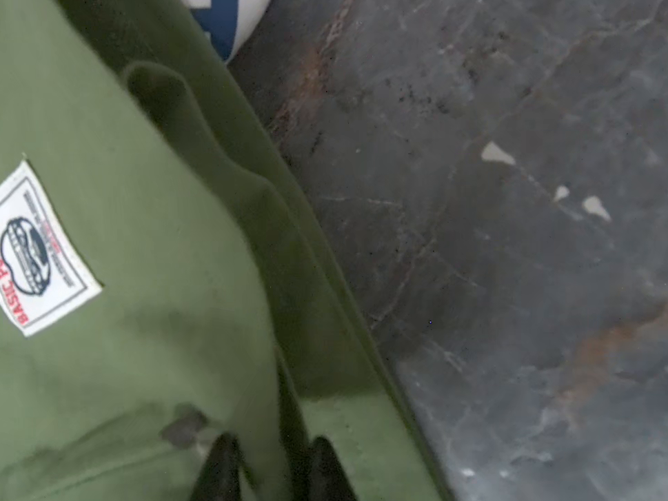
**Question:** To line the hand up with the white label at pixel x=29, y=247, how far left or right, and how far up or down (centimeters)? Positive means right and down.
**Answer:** -7, -1

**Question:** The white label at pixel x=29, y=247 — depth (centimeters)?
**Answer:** 14

